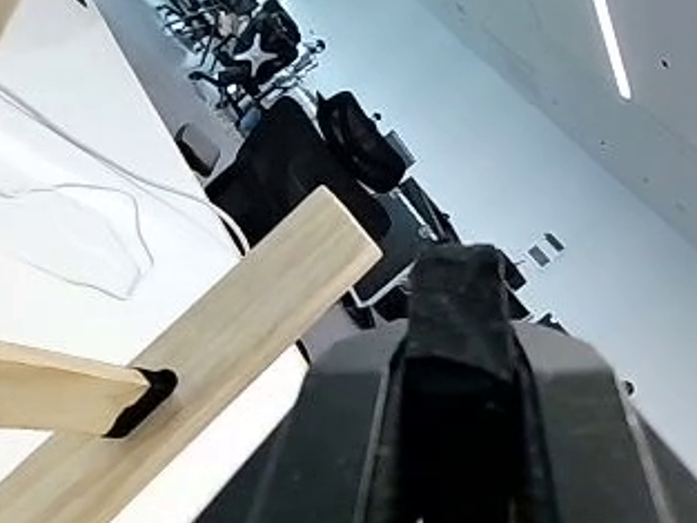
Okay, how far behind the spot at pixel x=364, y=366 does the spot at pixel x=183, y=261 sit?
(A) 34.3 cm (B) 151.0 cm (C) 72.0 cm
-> C
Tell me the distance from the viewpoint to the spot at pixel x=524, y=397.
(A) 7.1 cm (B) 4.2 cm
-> A
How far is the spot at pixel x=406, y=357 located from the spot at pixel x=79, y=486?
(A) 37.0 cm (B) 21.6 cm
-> B
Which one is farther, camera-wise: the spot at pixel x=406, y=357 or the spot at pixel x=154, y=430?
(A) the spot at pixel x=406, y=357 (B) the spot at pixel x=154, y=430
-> B
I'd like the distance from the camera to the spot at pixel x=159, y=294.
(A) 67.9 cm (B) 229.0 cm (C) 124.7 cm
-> A
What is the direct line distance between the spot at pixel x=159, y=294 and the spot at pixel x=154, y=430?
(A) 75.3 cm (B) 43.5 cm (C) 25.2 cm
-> B
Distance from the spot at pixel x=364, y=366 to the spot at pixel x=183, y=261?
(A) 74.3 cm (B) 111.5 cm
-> A
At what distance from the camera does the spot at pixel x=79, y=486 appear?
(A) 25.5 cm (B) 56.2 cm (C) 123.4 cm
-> A
